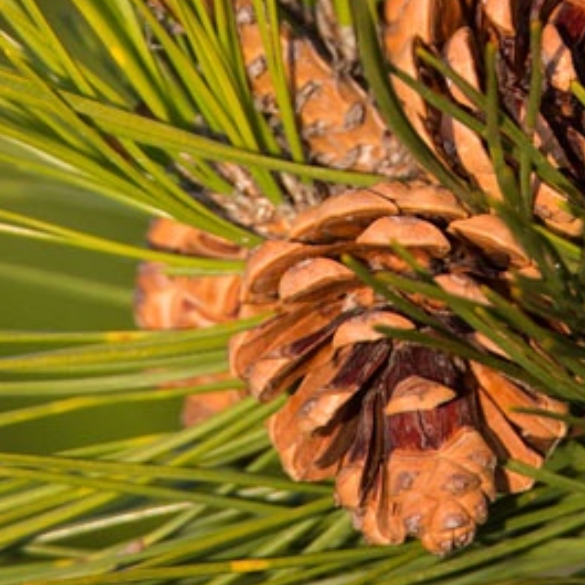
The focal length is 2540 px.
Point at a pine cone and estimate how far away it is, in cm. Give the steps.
Pixel: (389, 360)
Edge pixels: (332, 197), (460, 546)
Size in pixels = √((460 − 332)² + (546 − 197)²) = 372 px
True size ≈ 4.4 cm
Depth = focal length × true size ÷ size in pixels = 2540 × 4.4 ÷ 372 = 30.0 cm
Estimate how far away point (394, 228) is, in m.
0.297
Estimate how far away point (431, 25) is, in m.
0.306
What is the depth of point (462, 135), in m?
0.301
